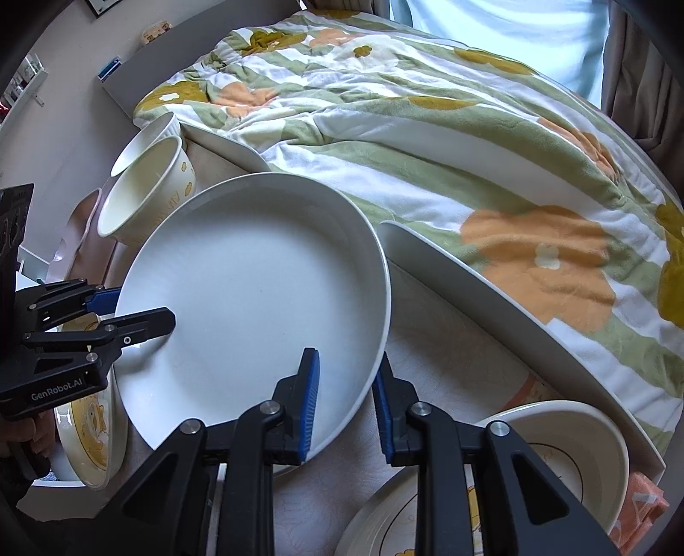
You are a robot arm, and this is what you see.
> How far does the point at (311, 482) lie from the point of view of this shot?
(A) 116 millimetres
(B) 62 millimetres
(A) 116 millimetres
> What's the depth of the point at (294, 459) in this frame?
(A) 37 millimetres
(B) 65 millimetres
(B) 65 millimetres
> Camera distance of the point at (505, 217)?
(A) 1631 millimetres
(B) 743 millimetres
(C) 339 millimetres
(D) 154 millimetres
(C) 339 millimetres
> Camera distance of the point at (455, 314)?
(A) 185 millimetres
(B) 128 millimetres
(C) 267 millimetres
(B) 128 millimetres
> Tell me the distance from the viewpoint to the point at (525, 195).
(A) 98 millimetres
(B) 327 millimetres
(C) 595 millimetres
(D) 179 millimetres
(B) 327 millimetres
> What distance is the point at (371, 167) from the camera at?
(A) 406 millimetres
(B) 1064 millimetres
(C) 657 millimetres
(A) 406 millimetres
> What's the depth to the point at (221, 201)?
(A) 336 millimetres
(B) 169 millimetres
(B) 169 millimetres
